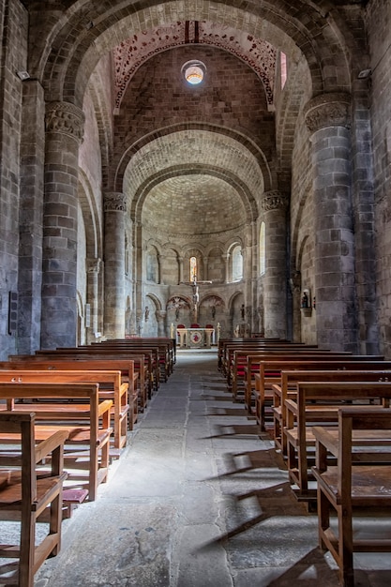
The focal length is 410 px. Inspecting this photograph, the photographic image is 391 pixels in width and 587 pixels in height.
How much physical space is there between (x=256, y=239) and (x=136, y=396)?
56.7ft

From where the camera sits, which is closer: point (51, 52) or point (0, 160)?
point (0, 160)

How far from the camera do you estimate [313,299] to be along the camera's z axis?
14.1 m

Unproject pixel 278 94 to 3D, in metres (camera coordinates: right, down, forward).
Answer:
(3.39, -8.09, 16.56)

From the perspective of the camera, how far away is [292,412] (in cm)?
385

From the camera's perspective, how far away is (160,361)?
33.7 ft

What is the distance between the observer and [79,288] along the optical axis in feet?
49.9

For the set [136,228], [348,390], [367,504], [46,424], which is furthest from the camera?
[136,228]

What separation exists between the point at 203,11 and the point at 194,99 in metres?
6.12

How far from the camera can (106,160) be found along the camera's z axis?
56.9 ft

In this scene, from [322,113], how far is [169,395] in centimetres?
753

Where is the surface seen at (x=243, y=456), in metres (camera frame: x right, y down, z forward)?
(0.51, 1.74, 4.36)

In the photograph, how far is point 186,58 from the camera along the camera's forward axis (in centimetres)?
1809

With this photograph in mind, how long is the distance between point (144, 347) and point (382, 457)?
299 inches

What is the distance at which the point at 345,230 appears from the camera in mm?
9562

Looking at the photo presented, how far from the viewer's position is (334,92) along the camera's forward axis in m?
9.82

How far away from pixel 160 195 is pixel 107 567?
24.7 m

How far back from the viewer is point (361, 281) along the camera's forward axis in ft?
30.6

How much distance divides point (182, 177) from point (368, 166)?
16.7 m

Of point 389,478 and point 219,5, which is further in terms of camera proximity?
point 219,5

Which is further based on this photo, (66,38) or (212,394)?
(66,38)

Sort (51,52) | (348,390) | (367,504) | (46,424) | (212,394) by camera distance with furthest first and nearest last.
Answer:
1. (51,52)
2. (212,394)
3. (46,424)
4. (348,390)
5. (367,504)

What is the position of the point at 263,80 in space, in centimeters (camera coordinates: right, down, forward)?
(297, -925, 1767)
